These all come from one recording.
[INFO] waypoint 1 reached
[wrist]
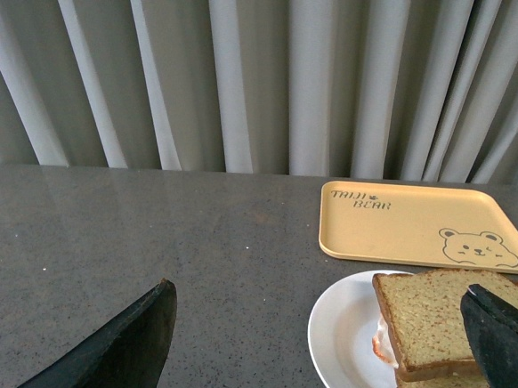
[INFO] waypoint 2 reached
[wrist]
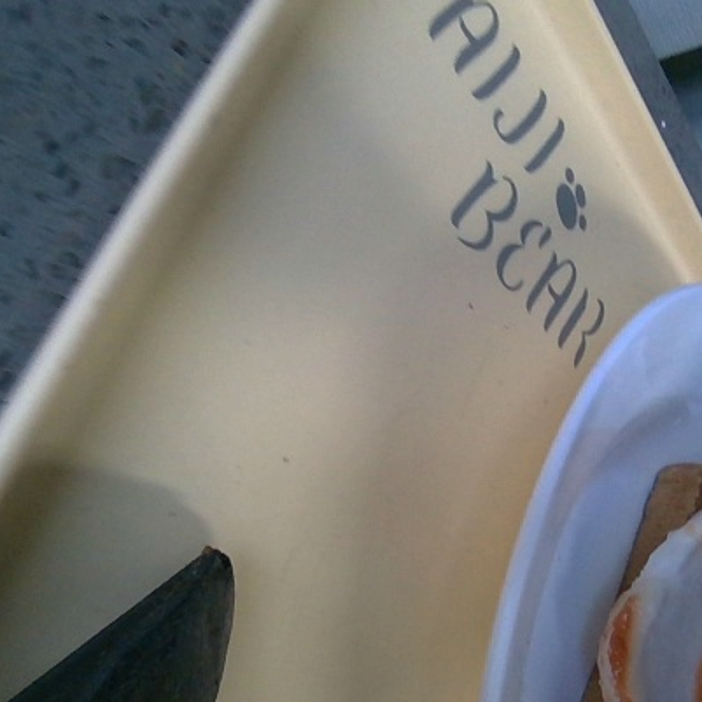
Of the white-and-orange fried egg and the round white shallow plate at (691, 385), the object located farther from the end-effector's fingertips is the round white shallow plate.
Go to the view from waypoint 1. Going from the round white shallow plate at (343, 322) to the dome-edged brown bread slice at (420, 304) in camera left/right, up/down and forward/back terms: 2.7 in to the right, 1.2 in up and 1.7 in back.
